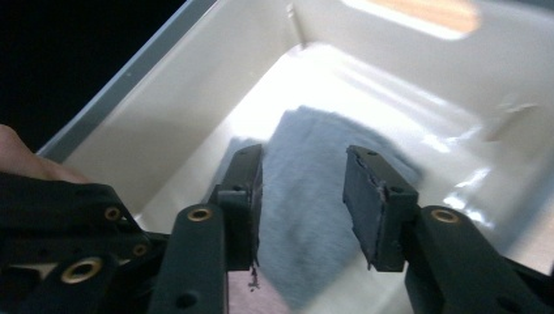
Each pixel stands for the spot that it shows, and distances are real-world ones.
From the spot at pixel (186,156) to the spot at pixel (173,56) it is 3 inches.
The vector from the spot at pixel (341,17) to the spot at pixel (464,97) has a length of 4 inches.
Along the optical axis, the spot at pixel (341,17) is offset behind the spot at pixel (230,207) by 5 inches.
